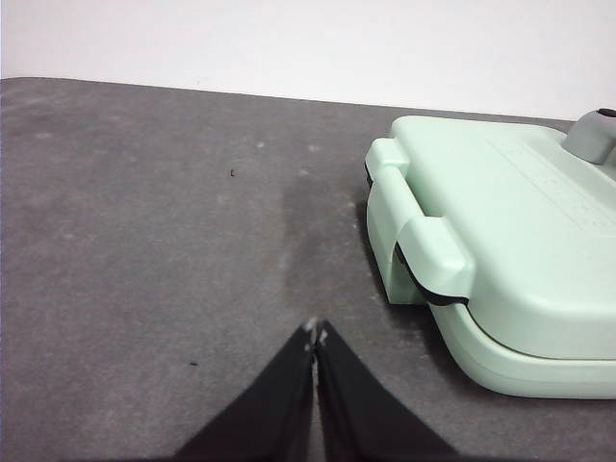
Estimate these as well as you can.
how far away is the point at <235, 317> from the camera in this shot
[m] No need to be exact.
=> 0.28 meters
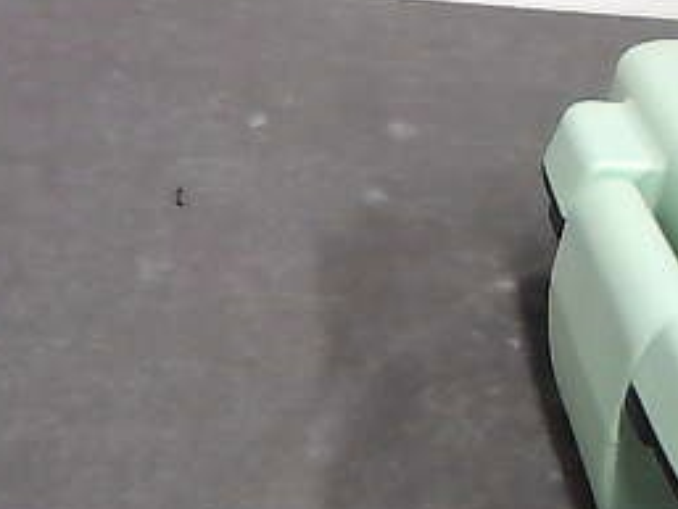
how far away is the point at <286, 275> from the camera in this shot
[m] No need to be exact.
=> 0.41 meters
